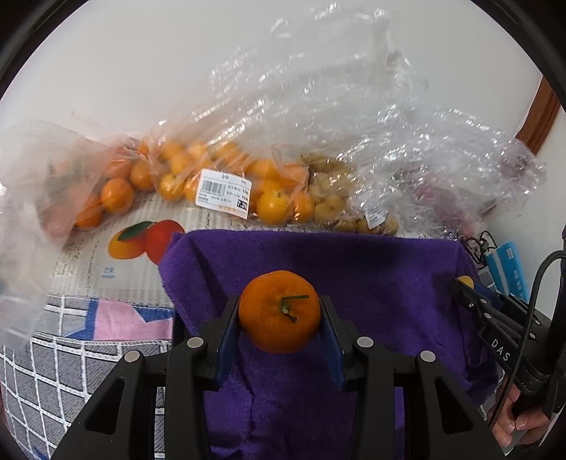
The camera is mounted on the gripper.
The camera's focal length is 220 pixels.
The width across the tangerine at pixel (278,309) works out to 37 millimetres.
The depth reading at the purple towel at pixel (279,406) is 127 millimetres.
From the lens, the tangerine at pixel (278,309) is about 90 millimetres away.
